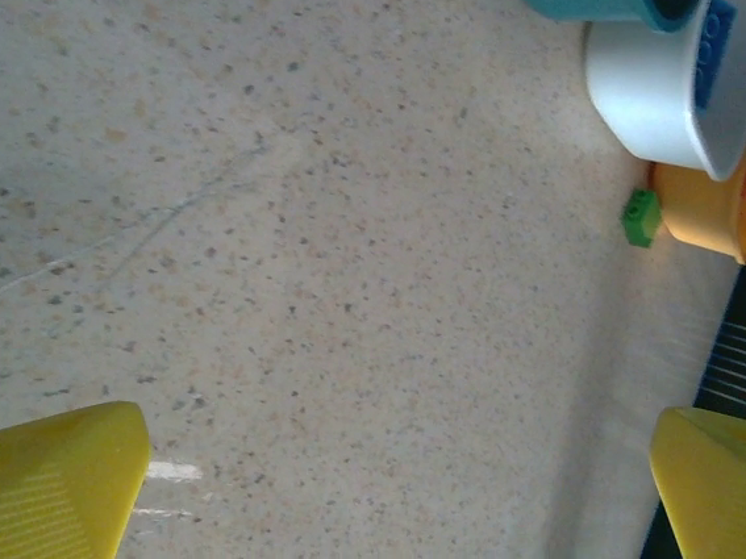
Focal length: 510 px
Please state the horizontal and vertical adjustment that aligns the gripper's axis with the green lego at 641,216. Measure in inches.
7.3 to the right, then 3.5 down

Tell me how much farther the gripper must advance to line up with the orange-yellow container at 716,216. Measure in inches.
11.5

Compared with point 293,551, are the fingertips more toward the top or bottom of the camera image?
top

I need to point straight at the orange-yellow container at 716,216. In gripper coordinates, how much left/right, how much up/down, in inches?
9.5 to the right, then 3.4 down

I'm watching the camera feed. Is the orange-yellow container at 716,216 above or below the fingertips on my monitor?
above

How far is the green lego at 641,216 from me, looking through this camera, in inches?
15.5

